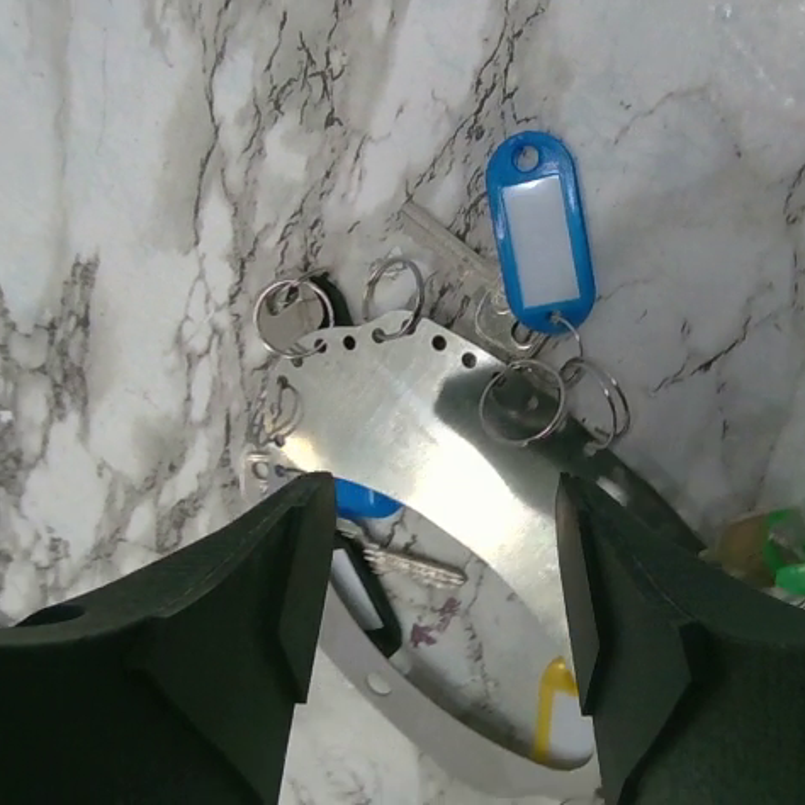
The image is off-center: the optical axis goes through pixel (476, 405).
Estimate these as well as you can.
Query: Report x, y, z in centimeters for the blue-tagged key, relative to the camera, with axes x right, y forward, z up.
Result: [1.6, 16.4, 4.3]
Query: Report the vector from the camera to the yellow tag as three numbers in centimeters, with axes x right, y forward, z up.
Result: [2.4, 19.9, -9.4]
